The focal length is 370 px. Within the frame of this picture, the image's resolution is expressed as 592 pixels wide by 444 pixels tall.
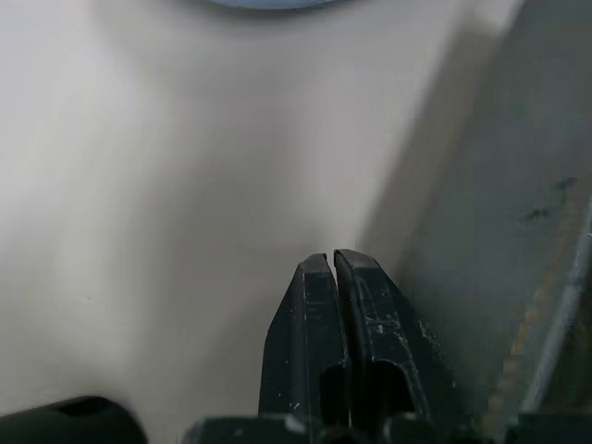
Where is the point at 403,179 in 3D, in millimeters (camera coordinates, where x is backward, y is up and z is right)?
(-124, 15, 36)

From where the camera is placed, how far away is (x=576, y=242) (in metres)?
0.067

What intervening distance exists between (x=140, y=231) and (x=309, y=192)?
75mm

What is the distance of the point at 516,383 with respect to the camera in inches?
2.36

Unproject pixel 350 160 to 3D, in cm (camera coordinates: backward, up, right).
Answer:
(-13.1, 2.3, 1.9)

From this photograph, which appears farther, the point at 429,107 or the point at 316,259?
the point at 429,107

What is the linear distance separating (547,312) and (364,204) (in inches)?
2.75

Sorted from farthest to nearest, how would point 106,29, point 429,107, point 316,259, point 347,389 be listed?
1. point 106,29
2. point 429,107
3. point 316,259
4. point 347,389

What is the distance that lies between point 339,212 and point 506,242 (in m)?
0.060

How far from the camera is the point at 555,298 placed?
0.209 ft

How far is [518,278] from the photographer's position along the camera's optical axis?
0.071m

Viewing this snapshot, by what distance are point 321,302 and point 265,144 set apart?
8.7cm

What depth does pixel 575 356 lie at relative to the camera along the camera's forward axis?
74 millimetres

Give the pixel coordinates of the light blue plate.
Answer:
[269,3]

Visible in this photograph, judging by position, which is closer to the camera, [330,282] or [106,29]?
[330,282]

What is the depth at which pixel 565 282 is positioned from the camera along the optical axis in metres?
0.065

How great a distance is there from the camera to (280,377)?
0.060 m

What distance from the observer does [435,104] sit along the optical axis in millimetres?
125
